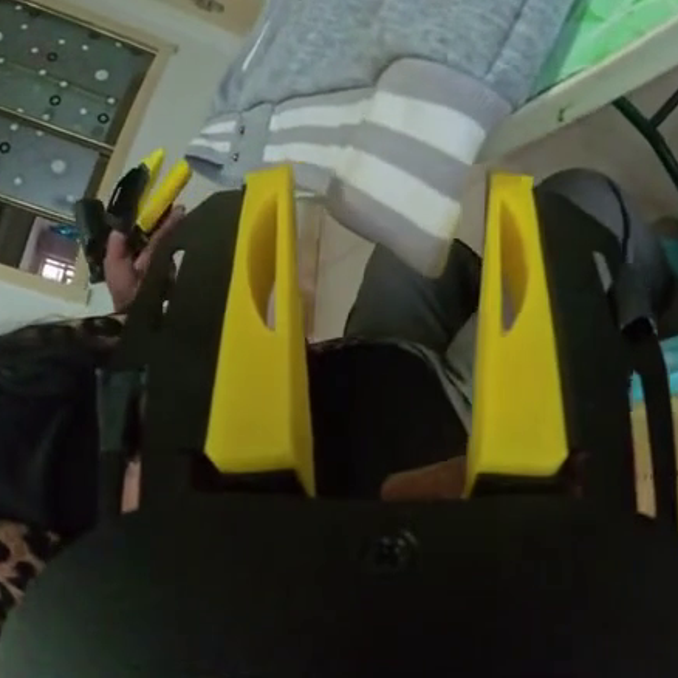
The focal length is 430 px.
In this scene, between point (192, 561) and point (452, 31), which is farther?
point (452, 31)

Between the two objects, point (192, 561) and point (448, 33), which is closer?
point (192, 561)

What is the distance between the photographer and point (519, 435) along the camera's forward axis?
0.216ft

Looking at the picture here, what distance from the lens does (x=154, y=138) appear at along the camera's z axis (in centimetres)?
196.3

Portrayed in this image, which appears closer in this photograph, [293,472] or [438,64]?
[293,472]

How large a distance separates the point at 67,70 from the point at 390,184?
251.7cm

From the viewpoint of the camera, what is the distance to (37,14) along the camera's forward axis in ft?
5.284

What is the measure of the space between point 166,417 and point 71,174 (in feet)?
7.413

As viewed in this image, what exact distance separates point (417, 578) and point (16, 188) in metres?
2.316

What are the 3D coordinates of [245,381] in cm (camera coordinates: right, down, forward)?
(-1.6, 0.8, 7.6)

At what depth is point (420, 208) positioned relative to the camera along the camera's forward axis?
0.426 feet

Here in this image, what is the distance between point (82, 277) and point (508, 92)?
2043mm

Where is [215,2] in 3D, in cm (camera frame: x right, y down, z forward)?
(-76.1, -179.0, 186.8)

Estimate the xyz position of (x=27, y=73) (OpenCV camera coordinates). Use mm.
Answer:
(-1671, -1204, 1629)

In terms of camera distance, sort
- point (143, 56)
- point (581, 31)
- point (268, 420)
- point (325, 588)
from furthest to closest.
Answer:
point (143, 56) > point (581, 31) > point (268, 420) > point (325, 588)

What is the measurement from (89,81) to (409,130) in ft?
8.110

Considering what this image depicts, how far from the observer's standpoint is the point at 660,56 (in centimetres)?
8.9

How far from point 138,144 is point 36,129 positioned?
1.777 feet

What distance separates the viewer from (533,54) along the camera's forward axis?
0.345 feet

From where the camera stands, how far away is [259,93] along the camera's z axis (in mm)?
309

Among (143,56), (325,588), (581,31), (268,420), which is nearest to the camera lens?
(325,588)

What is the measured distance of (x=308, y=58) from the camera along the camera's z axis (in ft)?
0.800

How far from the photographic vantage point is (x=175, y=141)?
201.1 centimetres
